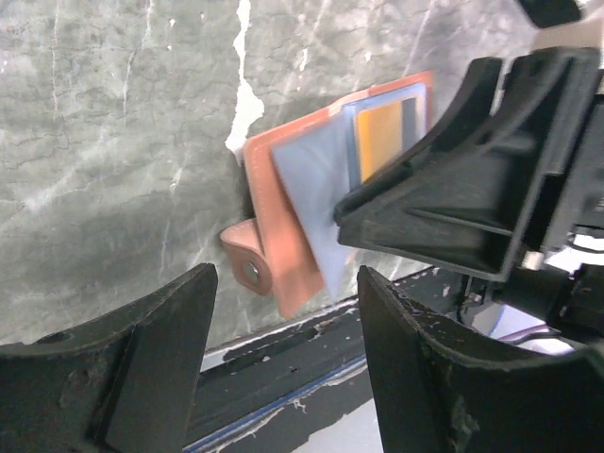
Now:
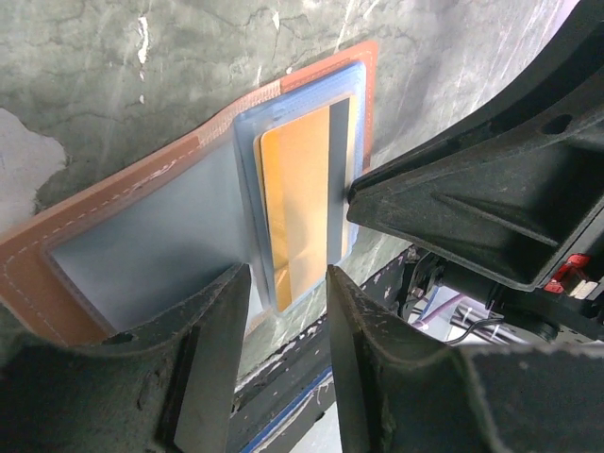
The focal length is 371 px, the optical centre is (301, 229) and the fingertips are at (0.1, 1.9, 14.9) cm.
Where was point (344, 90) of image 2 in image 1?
[411, 95]
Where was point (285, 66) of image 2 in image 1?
[371, 83]
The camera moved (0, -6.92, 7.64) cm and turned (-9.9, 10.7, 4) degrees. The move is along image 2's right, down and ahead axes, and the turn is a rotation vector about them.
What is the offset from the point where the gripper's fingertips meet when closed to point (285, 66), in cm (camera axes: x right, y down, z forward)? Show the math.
In image 1: (371, 83)
Lens distortion: small
With the camera's turn undone = (371, 83) rotated by (9.9, -10.7, -4) degrees = (290, 3)
Disparity in y = 3 - 66 = -63 px
Pixels from centre = 3 - 229 = -226 px
Depth = (focal length · move down - pixels from centre · move ahead) / disparity = (371 · (-6.92) - (-226) · 7.64) / (-63) = (-2567.32 - (-1726.64)) / (-63) = -840.68 / (-63) = 13.3 cm
Right of the camera = (x - centre x) · depth / focal length = (285 - 301) · 13.3 / 371 = -0.6 cm
Down from the camera = (y - centre y) · depth / focal length = (66 - 229) · 13.3 / 371 = -5.8 cm
From the fingertips = (right, down, depth) - fingertips = (-0.6, -5.8, 13.3) - (0.1, 1.9, 14.9) = (-0.7, -7.7, -1.6) cm
If I closed now, would that point be between the fingertips? no
